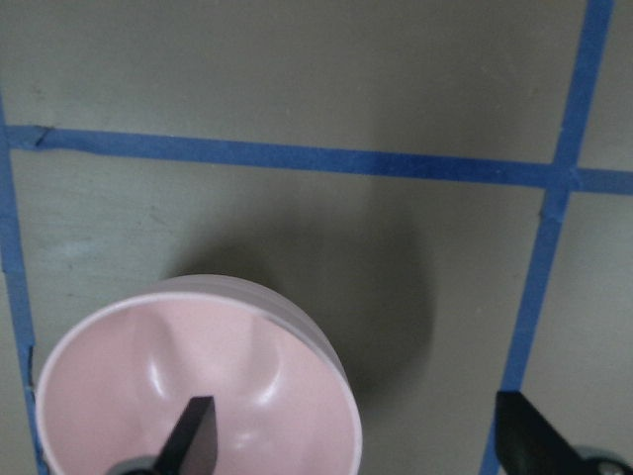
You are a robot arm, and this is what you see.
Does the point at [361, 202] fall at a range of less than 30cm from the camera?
Yes.
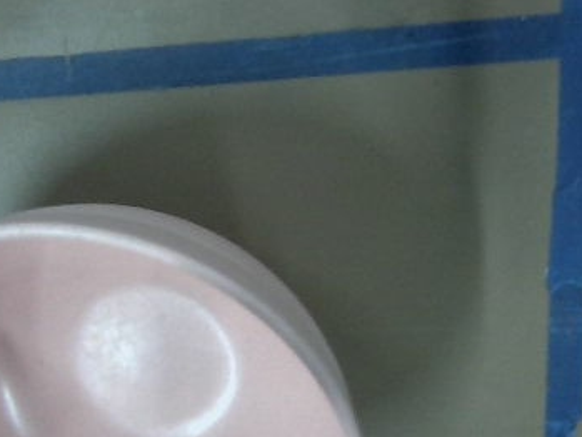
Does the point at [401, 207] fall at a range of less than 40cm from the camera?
Yes.
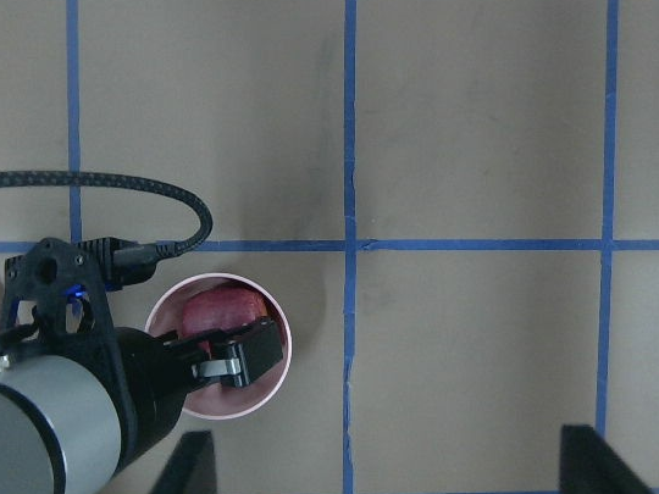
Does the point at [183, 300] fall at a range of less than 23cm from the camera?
No.
